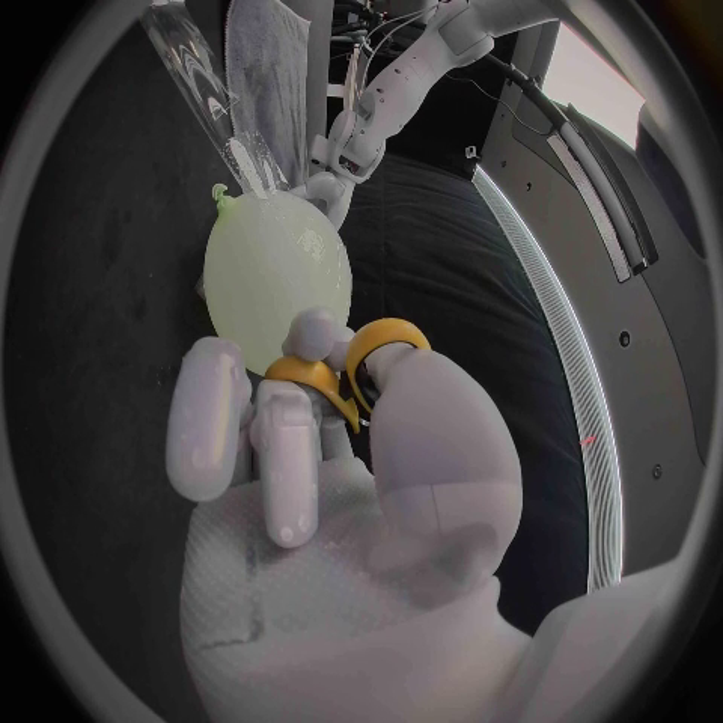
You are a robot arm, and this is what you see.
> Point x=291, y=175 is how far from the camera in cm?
About 33.8 cm.
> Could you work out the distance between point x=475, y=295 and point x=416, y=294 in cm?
About 43.0 cm.
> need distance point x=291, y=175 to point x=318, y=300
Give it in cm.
About 32.6 cm.
